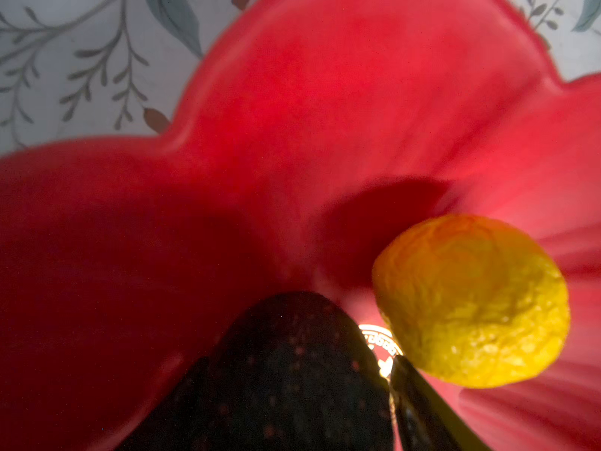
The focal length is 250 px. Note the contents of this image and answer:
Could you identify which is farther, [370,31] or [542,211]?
[542,211]

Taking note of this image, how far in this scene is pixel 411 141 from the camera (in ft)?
0.246

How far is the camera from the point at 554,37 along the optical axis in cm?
11.7

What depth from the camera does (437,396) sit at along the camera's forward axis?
74 mm

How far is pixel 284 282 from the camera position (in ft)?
0.330

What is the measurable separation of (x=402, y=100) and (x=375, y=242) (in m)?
0.054

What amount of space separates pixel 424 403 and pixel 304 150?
73 mm

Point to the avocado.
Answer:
(290, 371)

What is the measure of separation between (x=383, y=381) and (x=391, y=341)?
5.8cm

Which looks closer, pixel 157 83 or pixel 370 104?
pixel 370 104

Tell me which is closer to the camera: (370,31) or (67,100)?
(370,31)

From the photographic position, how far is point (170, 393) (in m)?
0.075

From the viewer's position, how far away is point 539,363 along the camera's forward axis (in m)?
0.064

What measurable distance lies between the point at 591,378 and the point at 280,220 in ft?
0.501

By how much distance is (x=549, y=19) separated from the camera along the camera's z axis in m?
0.115

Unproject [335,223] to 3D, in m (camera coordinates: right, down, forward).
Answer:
(0.013, -0.001, 0.095)

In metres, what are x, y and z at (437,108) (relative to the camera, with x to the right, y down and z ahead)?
(0.036, -0.029, 0.067)

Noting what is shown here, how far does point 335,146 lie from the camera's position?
0.232 feet
